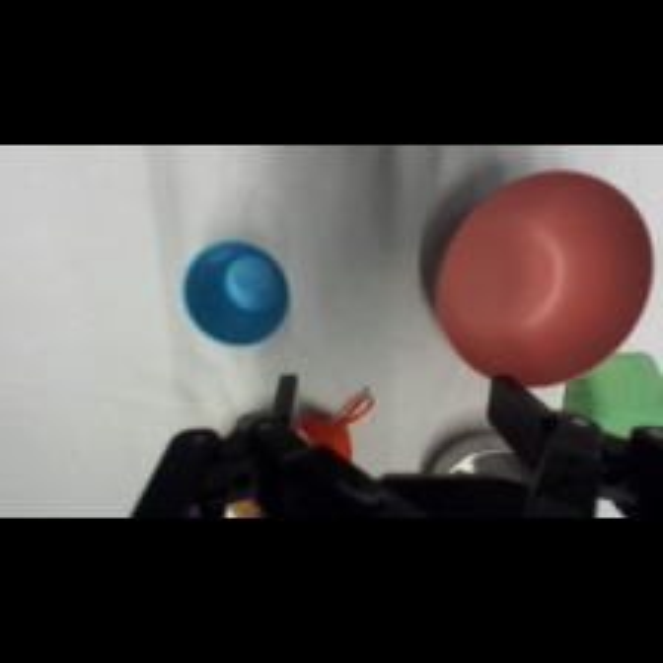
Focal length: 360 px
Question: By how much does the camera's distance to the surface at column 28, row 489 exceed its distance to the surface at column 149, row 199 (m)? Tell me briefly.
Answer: Depth difference is 0.072 m.

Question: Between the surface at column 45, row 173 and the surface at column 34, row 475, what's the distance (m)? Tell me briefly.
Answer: Best guess: 0.316 m.

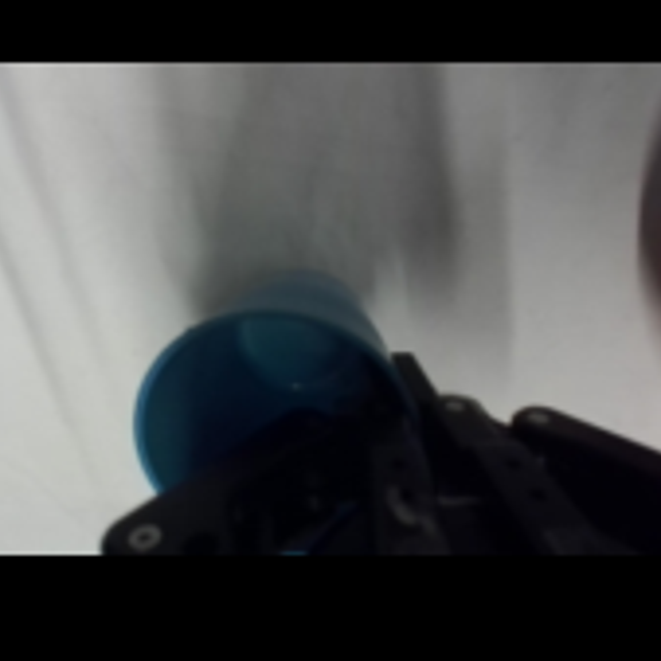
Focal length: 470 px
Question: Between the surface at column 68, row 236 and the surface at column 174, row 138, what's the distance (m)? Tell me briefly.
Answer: Best guess: 0.061 m.

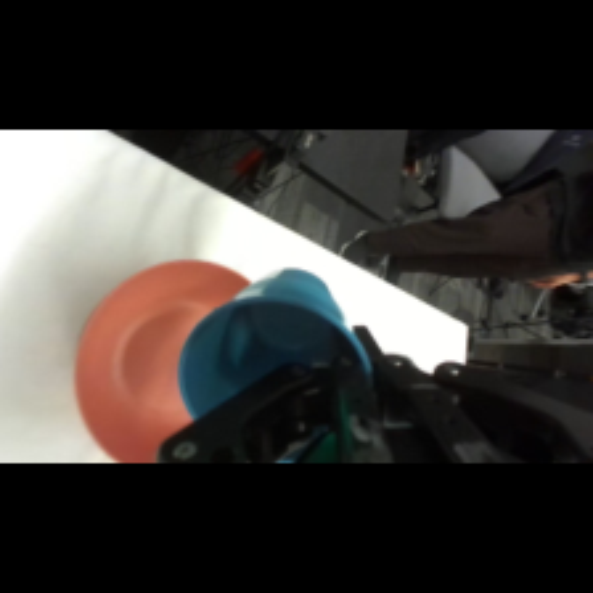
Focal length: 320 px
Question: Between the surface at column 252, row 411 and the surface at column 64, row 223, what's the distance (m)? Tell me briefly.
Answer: Best guess: 0.265 m.

